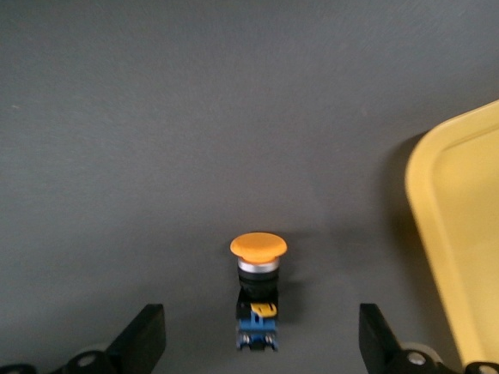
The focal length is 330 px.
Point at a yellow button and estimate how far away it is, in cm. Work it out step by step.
Location: (258, 248)
Opposite edges: (230, 248), (287, 248)
Apparent span = 287 - 230 = 57 px
Physical span ≈ 3.9 cm
Depth = focal length * physical span / apparent span = 330 * 3.9 / 57 = 22.6 cm
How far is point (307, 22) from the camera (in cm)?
21.6
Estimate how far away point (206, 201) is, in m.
0.244
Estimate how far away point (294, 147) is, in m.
0.235
